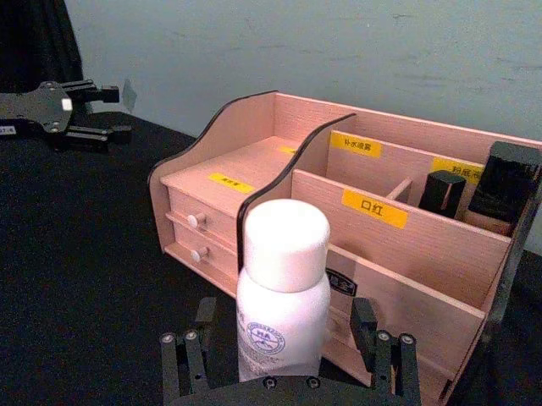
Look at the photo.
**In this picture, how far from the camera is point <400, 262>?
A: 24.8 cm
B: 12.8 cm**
A

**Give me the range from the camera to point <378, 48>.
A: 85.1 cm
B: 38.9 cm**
B

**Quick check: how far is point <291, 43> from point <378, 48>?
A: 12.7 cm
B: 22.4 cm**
A

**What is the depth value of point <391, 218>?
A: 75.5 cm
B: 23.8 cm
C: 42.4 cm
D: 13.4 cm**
B

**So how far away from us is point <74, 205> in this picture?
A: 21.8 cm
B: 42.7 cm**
B

